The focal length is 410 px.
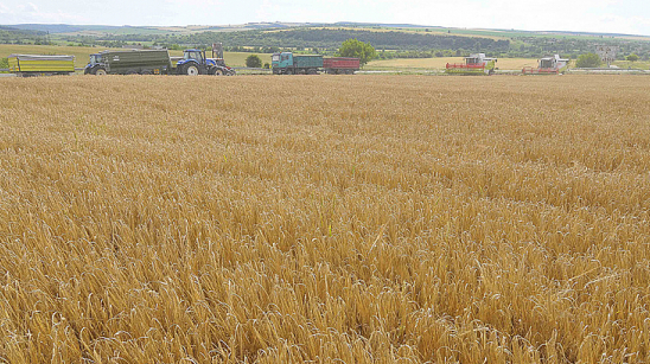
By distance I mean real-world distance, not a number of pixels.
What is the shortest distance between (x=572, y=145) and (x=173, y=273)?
780 cm

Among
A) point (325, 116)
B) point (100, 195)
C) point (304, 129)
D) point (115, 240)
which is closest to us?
point (115, 240)

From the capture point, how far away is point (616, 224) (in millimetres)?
3619

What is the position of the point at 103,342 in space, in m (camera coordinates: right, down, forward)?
(-1.09, 0.79, 2.00)

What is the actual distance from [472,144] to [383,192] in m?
4.31

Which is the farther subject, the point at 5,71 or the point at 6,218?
the point at 5,71

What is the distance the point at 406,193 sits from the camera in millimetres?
4259

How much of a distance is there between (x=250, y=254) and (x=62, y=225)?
5.56 feet

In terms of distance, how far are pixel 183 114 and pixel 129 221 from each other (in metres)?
8.68

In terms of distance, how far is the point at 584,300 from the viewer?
95.9 inches

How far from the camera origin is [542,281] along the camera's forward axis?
2.61 metres

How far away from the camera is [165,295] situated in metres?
2.24

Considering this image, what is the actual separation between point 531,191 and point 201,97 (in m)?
14.0

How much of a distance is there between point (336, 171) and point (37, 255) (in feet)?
11.2

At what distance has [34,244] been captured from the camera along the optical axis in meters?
2.98

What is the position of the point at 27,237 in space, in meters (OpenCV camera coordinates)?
(-2.18, 0.41, 2.97)

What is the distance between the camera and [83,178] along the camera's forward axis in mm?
4535

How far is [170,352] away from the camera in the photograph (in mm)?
1841

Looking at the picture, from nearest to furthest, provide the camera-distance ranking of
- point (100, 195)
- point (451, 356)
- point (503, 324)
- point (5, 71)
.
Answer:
point (451, 356)
point (503, 324)
point (100, 195)
point (5, 71)

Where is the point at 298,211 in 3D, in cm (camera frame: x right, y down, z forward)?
(-23, 25, 349)

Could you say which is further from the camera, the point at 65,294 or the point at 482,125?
the point at 482,125

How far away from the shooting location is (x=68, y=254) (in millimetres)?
2879

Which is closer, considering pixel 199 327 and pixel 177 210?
pixel 199 327
